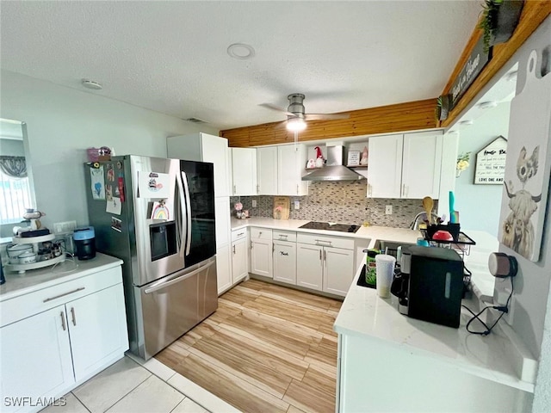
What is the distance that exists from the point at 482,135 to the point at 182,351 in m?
4.41

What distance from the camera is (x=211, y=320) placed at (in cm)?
245

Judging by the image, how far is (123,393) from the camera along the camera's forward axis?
63.2 inches

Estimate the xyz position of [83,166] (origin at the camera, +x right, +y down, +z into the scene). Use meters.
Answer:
(-1.82, -0.38, 2.14)

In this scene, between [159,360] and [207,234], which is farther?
[207,234]

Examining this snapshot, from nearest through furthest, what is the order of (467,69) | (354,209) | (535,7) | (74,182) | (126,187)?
(535,7) < (467,69) < (126,187) < (74,182) < (354,209)

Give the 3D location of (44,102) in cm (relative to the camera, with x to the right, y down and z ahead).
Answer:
(-194, -87, 188)

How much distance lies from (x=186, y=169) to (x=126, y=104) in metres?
1.14

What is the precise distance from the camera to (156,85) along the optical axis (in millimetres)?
2006

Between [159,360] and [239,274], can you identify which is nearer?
[159,360]

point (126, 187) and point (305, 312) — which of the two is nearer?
point (126, 187)

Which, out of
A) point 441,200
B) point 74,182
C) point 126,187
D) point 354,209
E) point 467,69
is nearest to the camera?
point 467,69

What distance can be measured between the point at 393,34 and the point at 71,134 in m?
2.69

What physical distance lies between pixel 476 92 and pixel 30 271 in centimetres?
319

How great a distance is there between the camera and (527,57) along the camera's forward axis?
0.84 metres

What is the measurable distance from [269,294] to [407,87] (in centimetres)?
278

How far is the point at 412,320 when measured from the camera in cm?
101

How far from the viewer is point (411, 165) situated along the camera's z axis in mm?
2535

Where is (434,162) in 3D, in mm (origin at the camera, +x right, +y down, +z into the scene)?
(1720, -480, 2430)

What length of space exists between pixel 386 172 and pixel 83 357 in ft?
10.8

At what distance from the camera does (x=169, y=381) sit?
170 cm

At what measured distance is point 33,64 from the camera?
1621mm

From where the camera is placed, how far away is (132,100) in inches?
92.8
